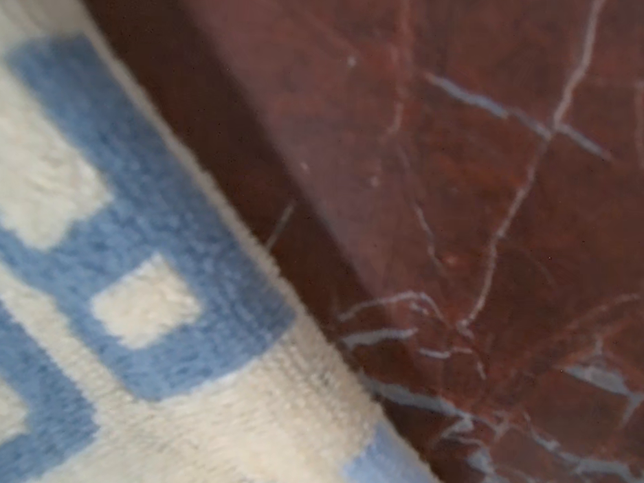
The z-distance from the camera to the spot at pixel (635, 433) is 7.2 cm.
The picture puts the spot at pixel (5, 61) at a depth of 7.1 cm.
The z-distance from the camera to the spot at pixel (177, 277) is 7.5 cm.
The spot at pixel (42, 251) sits 7.6 cm from the camera.
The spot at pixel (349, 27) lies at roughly 6.8 cm from the camera.
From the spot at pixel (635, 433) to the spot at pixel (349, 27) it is 8.0 cm.
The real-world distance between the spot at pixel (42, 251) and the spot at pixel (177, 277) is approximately 1.8 cm.
